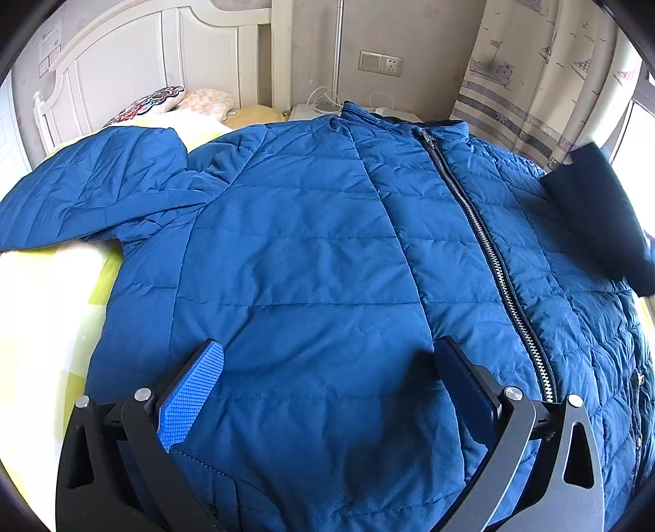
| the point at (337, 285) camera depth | 128 mm |
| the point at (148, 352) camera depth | 95 mm |
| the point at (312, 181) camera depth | 184 mm |
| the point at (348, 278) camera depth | 131 mm |
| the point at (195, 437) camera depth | 76 mm |
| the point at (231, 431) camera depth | 80 mm |
